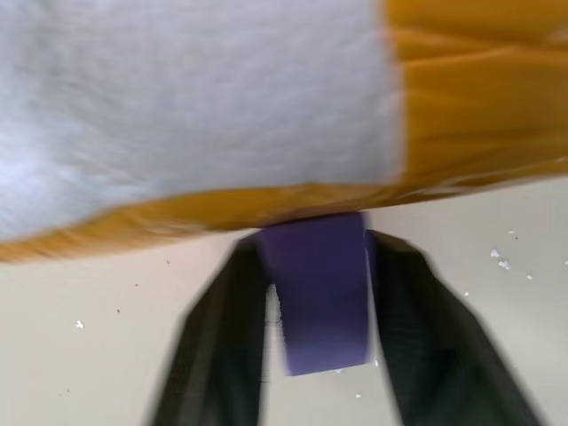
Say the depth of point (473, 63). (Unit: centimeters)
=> 7.2
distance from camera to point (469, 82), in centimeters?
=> 7.2
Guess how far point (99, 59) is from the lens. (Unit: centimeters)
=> 7.1
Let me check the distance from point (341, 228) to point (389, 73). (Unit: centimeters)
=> 3.4
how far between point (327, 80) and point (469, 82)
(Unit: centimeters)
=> 3.0
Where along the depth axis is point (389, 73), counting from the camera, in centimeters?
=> 7.2
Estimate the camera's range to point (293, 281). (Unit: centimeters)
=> 7.6
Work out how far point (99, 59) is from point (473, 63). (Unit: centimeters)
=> 7.7
